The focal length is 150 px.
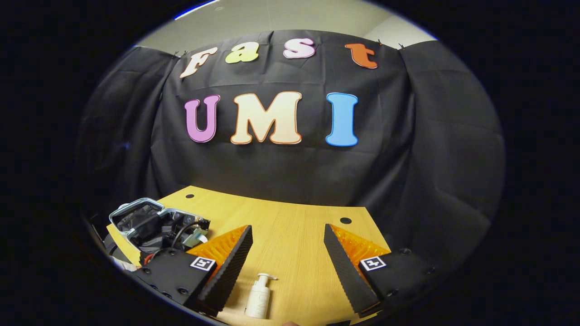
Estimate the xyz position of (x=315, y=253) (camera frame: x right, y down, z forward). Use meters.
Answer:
(0.085, 0.337, 0.412)

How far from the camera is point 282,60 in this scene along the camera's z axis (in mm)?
663

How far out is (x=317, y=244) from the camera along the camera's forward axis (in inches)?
18.26

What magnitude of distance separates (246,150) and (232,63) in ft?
2.32

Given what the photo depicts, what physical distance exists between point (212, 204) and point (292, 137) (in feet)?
2.00

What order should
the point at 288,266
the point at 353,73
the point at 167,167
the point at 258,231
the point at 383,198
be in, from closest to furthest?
the point at 288,266
the point at 258,231
the point at 353,73
the point at 383,198
the point at 167,167

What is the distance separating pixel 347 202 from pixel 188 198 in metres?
0.98

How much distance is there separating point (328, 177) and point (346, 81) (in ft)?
2.12

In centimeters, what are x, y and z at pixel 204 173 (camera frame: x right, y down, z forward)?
(-58.5, 4.8, 85.9)

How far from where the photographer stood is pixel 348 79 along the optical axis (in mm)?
641

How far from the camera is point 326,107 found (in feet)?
2.28

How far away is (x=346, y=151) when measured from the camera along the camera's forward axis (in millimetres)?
729

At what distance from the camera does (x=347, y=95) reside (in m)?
0.66

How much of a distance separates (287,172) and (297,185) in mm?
100

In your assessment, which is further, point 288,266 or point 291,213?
point 291,213

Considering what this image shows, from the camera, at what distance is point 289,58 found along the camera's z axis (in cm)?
65.6

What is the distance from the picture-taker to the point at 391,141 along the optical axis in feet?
2.20

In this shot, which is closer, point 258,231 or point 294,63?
point 258,231

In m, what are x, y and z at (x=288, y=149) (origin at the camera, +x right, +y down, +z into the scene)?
(-0.010, -0.105, 0.767)

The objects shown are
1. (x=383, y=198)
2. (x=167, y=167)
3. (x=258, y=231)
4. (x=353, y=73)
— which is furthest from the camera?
(x=167, y=167)

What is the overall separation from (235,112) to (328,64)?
2.144 feet

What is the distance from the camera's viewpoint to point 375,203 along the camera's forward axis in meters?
0.78
